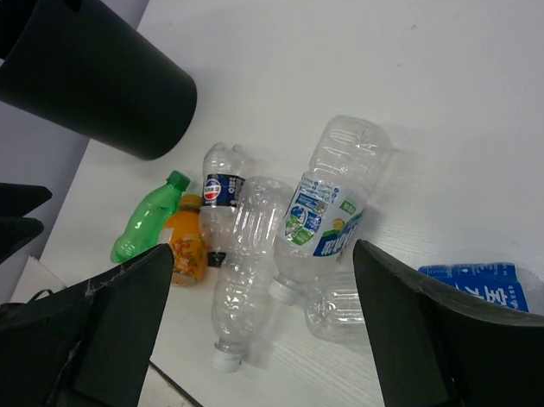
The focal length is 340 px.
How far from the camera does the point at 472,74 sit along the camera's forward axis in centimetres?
33.7

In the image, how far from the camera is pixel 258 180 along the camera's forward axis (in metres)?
0.380

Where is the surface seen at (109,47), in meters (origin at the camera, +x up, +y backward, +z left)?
(0.202, -0.440, 0.211)

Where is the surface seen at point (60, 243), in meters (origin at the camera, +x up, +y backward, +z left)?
(-0.083, -0.698, 0.434)

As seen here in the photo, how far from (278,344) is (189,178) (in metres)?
0.286

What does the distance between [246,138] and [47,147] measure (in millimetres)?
504

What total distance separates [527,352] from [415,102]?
14.14 inches

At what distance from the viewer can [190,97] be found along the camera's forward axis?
1.844 ft

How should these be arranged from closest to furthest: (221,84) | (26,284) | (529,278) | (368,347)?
1. (529,278)
2. (368,347)
3. (221,84)
4. (26,284)

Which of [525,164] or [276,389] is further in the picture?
[276,389]

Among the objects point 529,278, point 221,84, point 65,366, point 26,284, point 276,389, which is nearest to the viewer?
point 65,366

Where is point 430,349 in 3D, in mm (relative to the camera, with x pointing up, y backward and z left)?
(-33, -76, -36)

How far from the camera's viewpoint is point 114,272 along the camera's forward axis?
10.8 centimetres

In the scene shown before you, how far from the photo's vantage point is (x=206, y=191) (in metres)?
0.420

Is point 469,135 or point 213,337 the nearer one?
point 469,135

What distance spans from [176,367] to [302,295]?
8.17 inches

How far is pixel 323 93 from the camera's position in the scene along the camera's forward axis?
0.434 m

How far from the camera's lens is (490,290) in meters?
0.241

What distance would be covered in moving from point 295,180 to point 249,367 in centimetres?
22.4

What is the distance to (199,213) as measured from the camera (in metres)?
0.429

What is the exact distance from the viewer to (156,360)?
0.465m

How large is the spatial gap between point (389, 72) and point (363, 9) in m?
0.113
